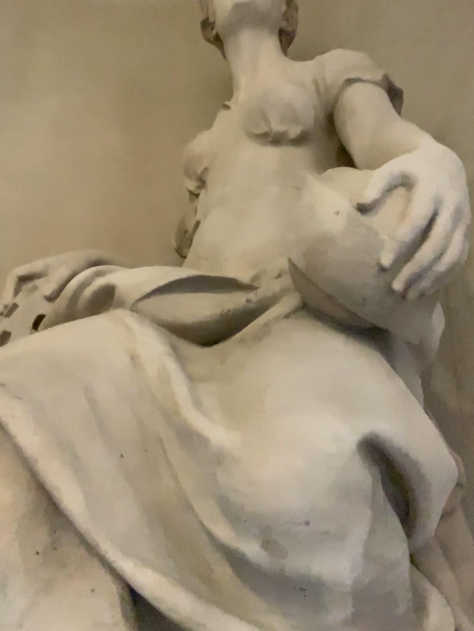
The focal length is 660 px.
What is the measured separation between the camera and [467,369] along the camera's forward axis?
218cm

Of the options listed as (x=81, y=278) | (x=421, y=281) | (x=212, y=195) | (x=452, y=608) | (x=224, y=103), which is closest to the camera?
(x=421, y=281)

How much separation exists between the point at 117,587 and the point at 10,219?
2.10 m

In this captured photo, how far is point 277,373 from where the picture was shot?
1202 millimetres

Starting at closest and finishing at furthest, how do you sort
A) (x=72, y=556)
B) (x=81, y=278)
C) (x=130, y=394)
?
(x=72, y=556)
(x=130, y=394)
(x=81, y=278)

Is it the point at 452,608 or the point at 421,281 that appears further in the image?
the point at 452,608

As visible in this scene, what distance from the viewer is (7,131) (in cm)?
301

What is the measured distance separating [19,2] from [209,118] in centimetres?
118

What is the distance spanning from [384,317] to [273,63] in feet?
4.66

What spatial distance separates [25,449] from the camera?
1087 mm

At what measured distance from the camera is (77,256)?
2.28m

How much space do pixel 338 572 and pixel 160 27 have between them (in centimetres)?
309

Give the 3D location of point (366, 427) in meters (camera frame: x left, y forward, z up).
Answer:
(-0.22, 1.12, -0.19)

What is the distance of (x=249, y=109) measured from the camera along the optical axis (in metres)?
2.17

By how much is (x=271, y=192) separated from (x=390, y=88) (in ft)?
1.99

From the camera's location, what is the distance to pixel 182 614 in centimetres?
105

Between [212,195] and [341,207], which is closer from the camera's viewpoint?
[341,207]

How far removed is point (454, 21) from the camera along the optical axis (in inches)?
107

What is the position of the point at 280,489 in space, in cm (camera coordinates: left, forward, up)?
(-7, 104, -27)

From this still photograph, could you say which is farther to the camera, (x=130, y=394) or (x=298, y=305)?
(x=298, y=305)

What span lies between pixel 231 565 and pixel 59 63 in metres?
2.84

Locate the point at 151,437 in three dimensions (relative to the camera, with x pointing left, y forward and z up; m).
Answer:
(0.17, 1.29, -0.24)

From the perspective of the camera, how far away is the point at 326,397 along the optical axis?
1145 millimetres
